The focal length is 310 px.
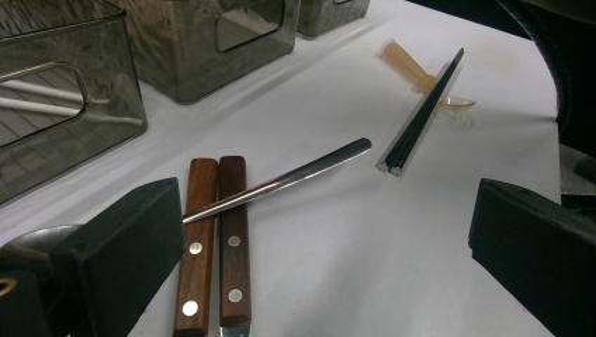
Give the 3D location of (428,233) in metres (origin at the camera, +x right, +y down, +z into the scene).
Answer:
(0.080, 0.040, 0.187)

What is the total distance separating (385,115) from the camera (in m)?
0.267

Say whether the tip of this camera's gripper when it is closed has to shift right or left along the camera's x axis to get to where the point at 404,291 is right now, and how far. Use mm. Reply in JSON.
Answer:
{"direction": "right", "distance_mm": 46}

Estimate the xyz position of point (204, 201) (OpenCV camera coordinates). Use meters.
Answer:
(-0.050, 0.018, 0.164)

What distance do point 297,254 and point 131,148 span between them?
0.415 feet

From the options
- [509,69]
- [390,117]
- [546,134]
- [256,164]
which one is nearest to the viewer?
[256,164]

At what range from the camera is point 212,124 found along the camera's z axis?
0.223 meters

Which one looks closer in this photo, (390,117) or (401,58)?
(390,117)

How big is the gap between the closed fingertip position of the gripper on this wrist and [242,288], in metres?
0.062

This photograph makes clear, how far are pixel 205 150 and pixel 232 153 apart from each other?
1.8cm

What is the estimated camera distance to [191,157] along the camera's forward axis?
0.651ft

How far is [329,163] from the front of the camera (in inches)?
6.89

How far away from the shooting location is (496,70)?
37.2 centimetres

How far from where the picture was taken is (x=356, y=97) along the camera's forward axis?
0.279 meters

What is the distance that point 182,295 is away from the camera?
0.130 meters

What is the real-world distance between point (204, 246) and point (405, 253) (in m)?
0.111

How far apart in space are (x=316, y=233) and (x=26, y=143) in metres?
0.154

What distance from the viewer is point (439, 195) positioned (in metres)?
0.211

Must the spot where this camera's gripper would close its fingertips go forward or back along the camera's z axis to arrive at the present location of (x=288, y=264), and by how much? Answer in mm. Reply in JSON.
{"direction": "forward", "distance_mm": 45}

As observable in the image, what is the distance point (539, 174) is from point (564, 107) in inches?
4.34

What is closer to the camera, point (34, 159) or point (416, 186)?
point (34, 159)

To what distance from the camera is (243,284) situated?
0.137 m

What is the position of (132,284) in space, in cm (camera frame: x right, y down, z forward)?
(-3.6, 2.5, 6.7)

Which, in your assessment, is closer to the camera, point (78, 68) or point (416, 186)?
point (78, 68)

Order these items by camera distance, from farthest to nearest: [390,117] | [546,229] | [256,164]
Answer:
[390,117]
[256,164]
[546,229]

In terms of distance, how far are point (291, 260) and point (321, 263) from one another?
0.016m

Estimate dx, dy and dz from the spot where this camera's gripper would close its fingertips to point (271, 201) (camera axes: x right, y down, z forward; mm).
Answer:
(-25, 12, 71)
